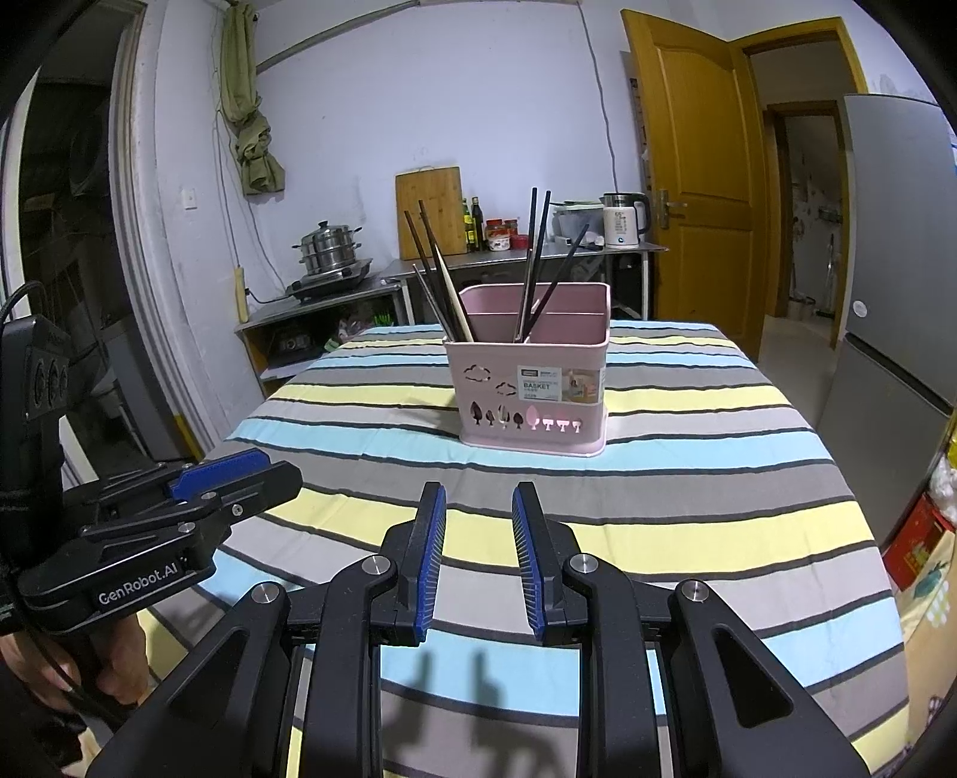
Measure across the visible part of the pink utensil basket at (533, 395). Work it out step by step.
Actual span ≈ 13.6 cm
Edges: (449, 364), (604, 370)
Apparent span = √((604 - 449)² + (370 - 364)²) = 155 px
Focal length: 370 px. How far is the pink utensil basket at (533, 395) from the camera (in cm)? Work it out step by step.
Depth = focal length × actual span / apparent span = 370 × 13.6 / 155 = 32.5 cm
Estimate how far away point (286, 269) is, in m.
1.63
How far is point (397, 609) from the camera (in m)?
0.07
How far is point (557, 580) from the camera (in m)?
0.07
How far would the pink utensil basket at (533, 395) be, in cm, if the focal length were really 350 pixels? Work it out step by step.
Depth = focal length × actual span / apparent span = 350 × 13.6 / 155 = 30.7 cm
